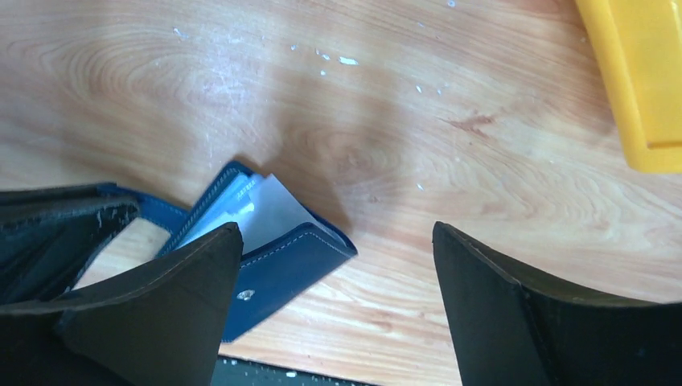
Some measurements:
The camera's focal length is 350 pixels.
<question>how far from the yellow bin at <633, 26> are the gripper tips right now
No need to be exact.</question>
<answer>15 centimeters</answer>
